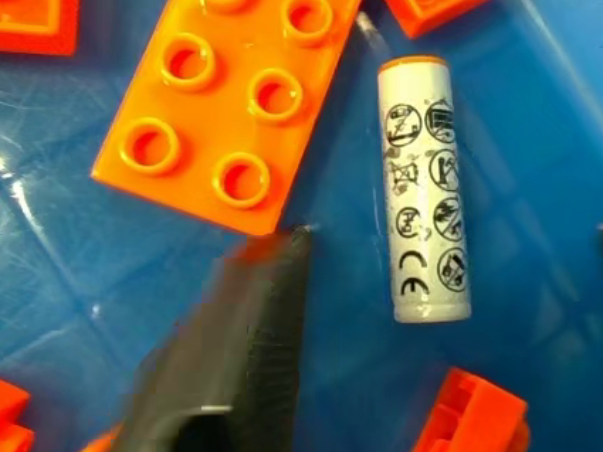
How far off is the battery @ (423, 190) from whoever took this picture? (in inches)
The battery @ (423, 190) sits about 4.0 in away.
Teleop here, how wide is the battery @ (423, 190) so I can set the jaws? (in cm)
Best guess: 1.3 cm.
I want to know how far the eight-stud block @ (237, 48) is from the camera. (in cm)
9.3 cm or so.
